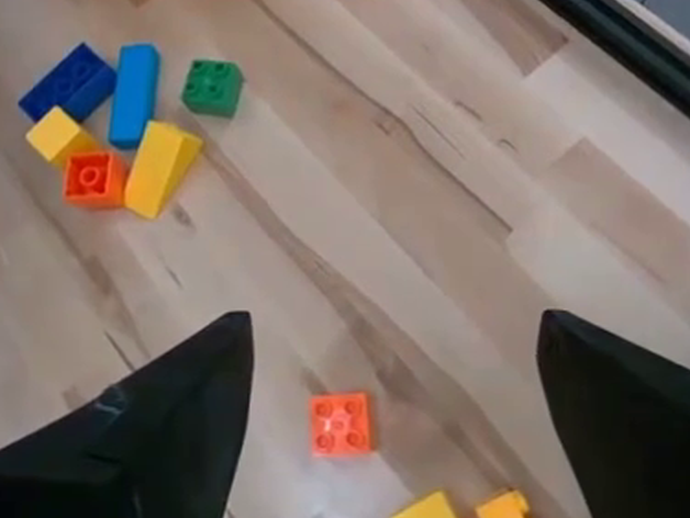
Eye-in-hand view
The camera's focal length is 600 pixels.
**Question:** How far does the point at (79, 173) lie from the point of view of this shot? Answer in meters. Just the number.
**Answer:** 0.400

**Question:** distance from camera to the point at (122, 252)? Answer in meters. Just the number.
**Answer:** 0.396

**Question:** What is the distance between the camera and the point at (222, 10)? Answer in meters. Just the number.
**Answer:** 0.437

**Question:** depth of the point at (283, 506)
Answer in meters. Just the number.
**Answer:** 0.337

